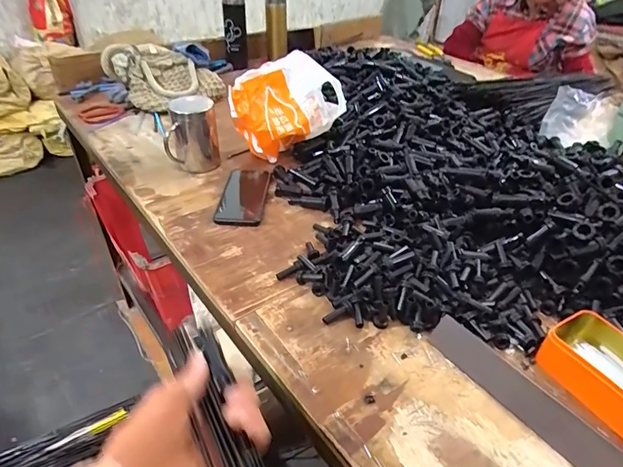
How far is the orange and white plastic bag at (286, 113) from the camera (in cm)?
79.2
